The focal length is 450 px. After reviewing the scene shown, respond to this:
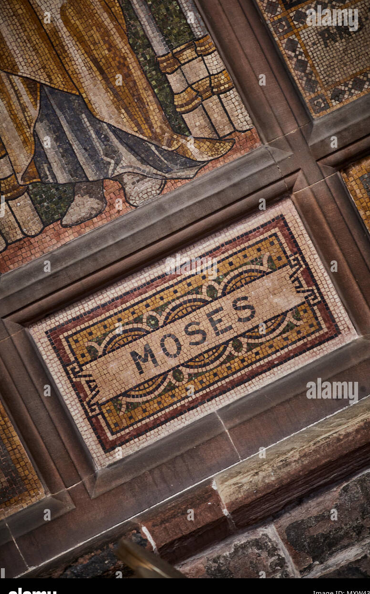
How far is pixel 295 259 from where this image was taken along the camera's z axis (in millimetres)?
3614

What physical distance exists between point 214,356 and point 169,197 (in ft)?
4.27

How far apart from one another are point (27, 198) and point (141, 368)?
160 centimetres

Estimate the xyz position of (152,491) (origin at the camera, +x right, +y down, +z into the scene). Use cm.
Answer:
(-25, 151, 357)

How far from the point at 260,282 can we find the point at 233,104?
1.41 m

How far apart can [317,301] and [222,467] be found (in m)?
1.51

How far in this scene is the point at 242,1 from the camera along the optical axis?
11.3ft

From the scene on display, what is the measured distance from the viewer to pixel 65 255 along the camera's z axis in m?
3.53

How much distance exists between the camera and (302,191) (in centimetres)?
358

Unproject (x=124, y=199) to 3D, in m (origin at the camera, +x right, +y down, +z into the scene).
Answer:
(-0.48, -0.76, 3.54)

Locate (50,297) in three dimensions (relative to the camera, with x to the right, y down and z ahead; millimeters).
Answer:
(-1044, 7, 3555)

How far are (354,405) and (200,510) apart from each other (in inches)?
55.9

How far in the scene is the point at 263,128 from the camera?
3534 millimetres

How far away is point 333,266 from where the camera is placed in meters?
3.61

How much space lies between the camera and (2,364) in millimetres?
3602

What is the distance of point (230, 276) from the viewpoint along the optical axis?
359 centimetres

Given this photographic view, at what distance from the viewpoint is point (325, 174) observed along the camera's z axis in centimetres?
356

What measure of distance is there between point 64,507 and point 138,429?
83cm
